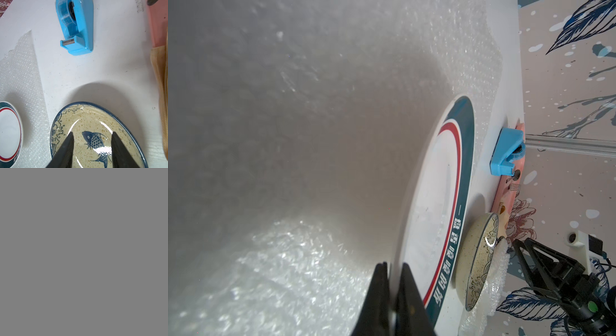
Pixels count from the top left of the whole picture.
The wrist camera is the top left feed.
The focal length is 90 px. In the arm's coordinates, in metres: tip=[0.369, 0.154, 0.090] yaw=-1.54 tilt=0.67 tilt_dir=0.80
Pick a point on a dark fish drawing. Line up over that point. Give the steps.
Dark fish drawing: at (94, 140)
Where the gripper would land: (111, 117)
Error right in the image: about -0.036 m
Error up in the image: about -0.050 m
Image right, in the arm's axes = (cos(yaw), sin(yaw)) = (cos(-1.54), sin(-1.54)) = (0.031, -1.000)
Image up, in the arm's axes = (-sin(yaw), cos(yaw)) = (1.000, 0.031)
Move = error right * image right + error up * image up = -0.036 * (0.031, -1.000) + (-0.050) * (1.000, 0.031) = (-0.051, 0.034) m
New position = tip + move = (0.369, 0.154) + (-0.051, 0.034) = (0.318, 0.188) m
Length of the move = sqrt((-0.051)^2 + 0.034^2) = 0.061 m
Lined up already (within 0.02 m)? 0.061 >= 0.02, so no
